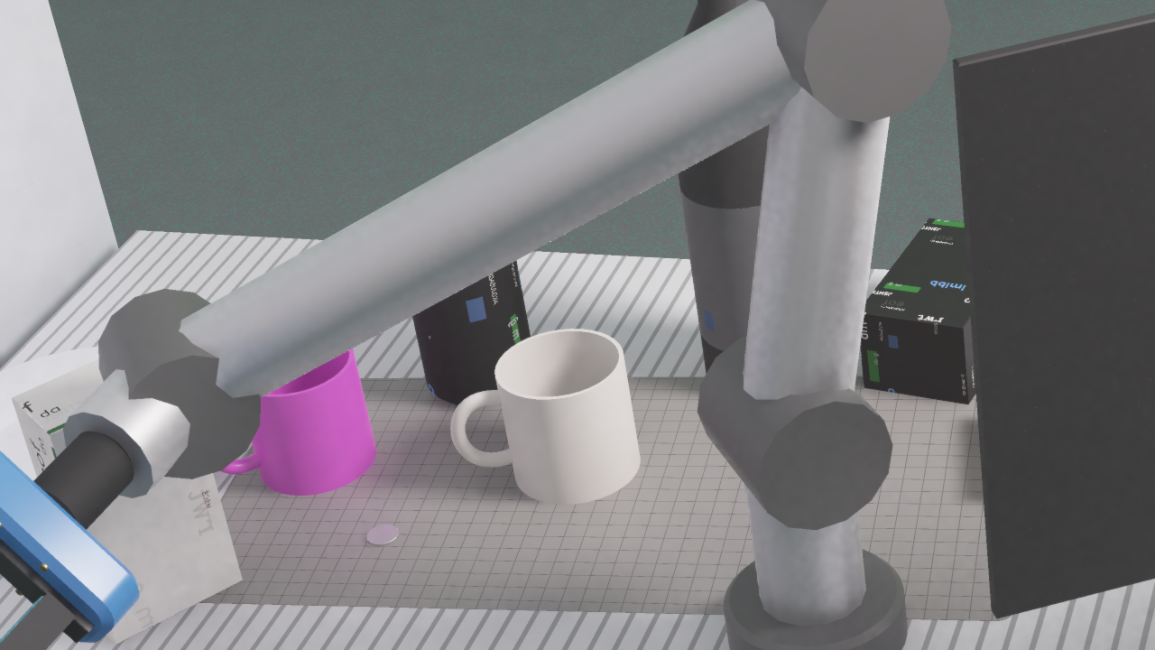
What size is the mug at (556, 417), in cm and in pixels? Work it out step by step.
Actual size ≈ 12.1 cm
Endpoints: (451, 435), (630, 406)
Size in pixels = √((630 − 451)² + (435 − 406)²) = 181 px
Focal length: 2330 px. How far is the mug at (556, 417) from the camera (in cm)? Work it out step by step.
Distance from the camera = focal length × actual size ÷ size in pixels = 2330 × 12.1 ÷ 181 = 155.8 cm
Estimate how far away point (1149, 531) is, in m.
1.239
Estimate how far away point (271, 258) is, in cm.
191.7
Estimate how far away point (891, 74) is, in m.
1.184
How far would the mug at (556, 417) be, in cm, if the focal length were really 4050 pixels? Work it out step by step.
Distance from the camera = focal length × actual size ÷ size in pixels = 4050 × 12.1 ÷ 181 = 270.7 cm
